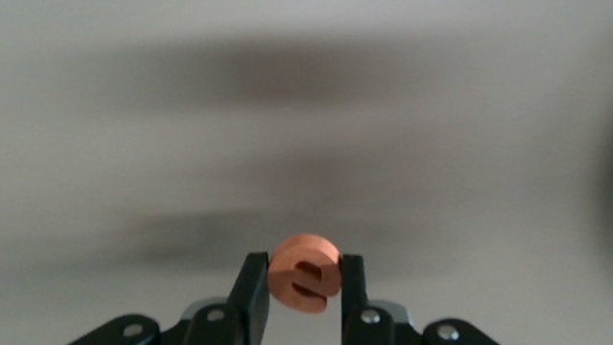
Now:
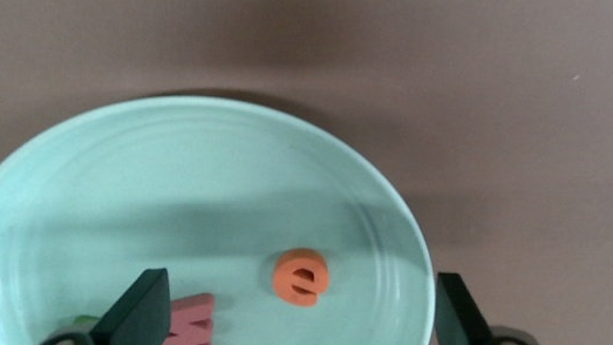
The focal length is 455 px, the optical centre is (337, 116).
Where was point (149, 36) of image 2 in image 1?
out of view
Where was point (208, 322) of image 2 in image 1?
out of view
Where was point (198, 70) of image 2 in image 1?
out of view
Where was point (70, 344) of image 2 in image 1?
on the gripper
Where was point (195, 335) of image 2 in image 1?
out of view
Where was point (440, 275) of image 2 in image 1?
on the gripper
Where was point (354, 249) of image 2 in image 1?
out of view
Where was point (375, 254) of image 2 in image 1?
out of view
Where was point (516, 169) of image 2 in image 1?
out of view
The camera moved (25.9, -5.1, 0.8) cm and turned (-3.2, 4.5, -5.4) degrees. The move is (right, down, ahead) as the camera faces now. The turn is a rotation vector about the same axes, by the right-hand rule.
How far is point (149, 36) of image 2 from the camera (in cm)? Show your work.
In image 1: out of view, so can't triangulate
Depth by eye: about 18.0 cm
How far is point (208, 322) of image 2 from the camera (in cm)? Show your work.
In image 1: out of view, so can't triangulate
Depth by eye: about 21.2 cm
